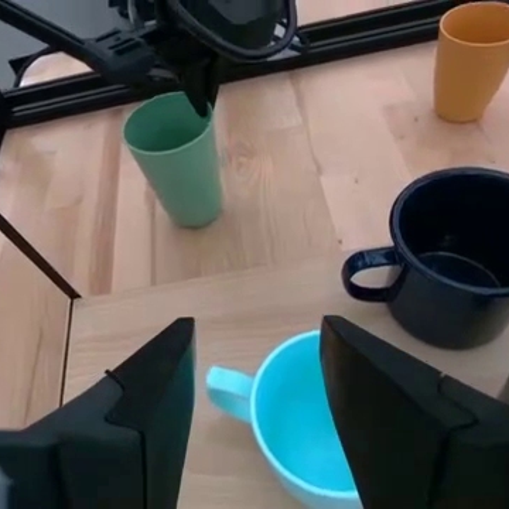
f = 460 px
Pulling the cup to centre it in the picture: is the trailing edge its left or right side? left
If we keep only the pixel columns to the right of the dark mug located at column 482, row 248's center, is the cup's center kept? no
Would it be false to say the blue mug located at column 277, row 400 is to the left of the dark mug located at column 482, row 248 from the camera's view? no
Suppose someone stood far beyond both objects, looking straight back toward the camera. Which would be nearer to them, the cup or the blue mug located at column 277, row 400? the cup
